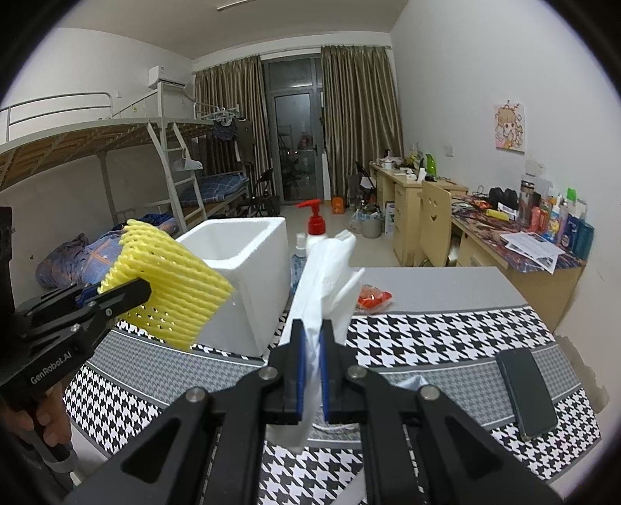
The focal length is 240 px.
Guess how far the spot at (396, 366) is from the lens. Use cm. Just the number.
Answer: 30.4
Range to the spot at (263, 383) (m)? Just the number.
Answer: 0.072
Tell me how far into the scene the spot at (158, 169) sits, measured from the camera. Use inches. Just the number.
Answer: 102.4
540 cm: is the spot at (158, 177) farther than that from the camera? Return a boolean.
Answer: False
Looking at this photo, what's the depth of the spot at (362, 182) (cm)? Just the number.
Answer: 300.9
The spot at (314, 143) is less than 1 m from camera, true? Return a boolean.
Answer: False
